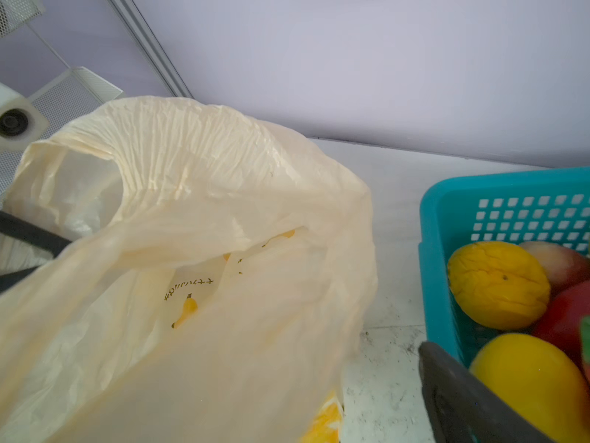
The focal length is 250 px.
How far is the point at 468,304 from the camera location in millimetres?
200

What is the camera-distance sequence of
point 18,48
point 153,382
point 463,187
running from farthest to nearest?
point 18,48
point 463,187
point 153,382

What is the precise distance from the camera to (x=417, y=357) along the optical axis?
9.86 inches

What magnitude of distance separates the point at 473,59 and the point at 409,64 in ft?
0.23

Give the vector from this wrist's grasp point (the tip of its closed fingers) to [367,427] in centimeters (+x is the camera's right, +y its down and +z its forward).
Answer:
(6.8, 13.1, 13.9)

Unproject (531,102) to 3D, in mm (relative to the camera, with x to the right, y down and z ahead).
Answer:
(274, -129, 282)

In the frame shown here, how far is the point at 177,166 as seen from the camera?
0.536ft

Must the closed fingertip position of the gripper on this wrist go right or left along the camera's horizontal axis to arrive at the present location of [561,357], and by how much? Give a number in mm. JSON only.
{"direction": "right", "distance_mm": 154}

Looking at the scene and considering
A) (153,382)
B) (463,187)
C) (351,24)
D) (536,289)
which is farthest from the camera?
(351,24)

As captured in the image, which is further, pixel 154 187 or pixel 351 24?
pixel 351 24

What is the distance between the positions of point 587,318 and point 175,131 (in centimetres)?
24.7

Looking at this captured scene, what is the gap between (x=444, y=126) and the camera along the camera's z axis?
35.6cm

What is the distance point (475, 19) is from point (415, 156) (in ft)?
0.54

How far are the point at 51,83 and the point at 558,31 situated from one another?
0.71m

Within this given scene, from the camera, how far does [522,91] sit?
10.99 inches

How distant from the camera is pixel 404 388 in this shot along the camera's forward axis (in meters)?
0.24

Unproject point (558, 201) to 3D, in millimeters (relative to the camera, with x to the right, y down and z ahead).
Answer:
(218, -15, 203)

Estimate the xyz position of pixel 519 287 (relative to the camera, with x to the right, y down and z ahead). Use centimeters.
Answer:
(16.6, 4.6, 18.4)

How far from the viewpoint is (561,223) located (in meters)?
0.21

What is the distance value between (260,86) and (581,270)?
19.78 inches

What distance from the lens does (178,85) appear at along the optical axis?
611mm

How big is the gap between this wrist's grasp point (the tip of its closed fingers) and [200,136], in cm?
13.8

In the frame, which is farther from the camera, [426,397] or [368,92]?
[368,92]

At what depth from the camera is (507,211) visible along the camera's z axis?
219 mm

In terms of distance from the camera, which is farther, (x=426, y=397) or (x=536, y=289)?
(x=536, y=289)

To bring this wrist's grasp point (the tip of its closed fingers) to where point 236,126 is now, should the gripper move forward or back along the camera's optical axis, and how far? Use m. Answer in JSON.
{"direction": "forward", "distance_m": 0.076}

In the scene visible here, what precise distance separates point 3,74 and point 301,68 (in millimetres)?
482
